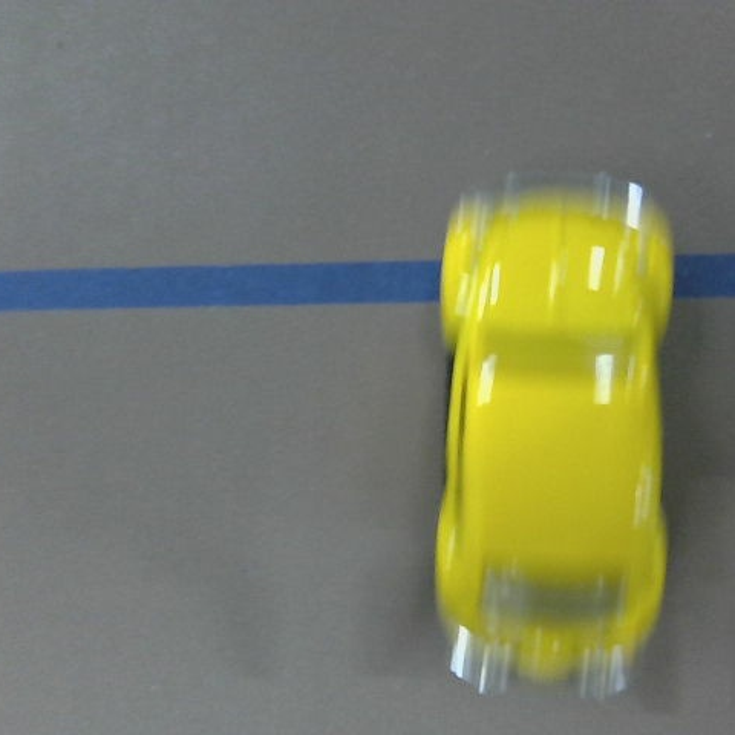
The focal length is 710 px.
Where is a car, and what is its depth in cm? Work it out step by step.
Location: (556, 287)
Opposite edges: (447, 432), (660, 437)
Span in pixels = sqrt((660 - 447)^2 + (437 - 432)^2) = 213 px
Real span ≈ 4.0 cm
Depth = focal length * real span / span in pixels = 710 * 4.0 / 213 = 13.3 cm
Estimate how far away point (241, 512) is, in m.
0.174
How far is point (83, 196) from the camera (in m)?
0.180
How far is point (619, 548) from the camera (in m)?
0.125
